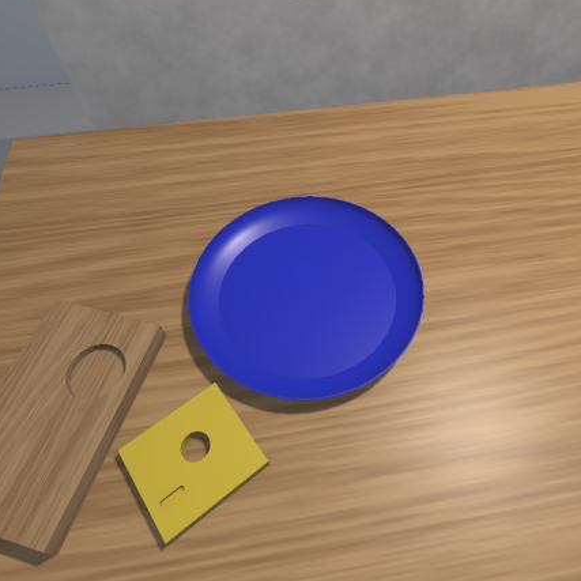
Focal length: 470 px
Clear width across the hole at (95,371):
0.045 m
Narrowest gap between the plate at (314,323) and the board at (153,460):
0.011 m
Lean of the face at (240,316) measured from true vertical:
90 deg
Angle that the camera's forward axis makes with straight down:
31 deg
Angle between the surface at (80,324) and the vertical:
90 deg
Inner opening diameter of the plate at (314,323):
0.203 m
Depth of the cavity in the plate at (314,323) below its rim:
0.016 m
